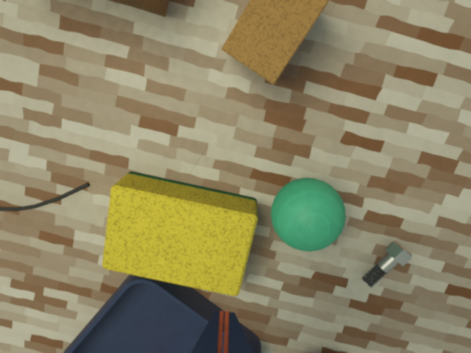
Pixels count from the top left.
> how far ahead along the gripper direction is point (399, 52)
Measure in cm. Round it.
13 cm
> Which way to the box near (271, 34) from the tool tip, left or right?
right
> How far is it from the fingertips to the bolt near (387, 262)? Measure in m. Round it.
0.18 m
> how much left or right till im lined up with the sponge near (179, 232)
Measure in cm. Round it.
left 4 cm
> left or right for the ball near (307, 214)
right
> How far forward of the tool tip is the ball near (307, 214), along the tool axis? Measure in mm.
83 mm
